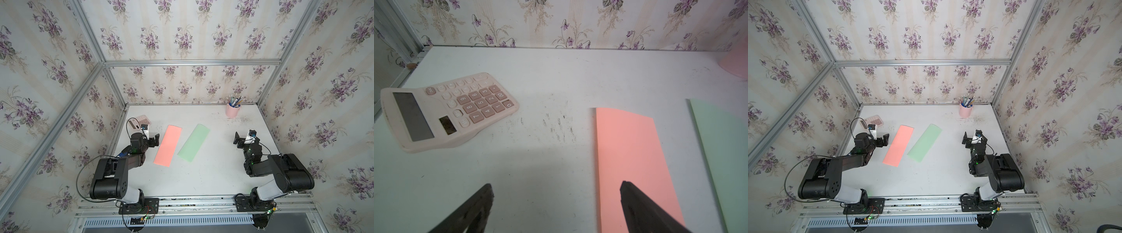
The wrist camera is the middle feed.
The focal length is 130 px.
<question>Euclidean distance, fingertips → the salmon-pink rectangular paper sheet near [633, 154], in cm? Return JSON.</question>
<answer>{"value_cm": 16.0}</answer>
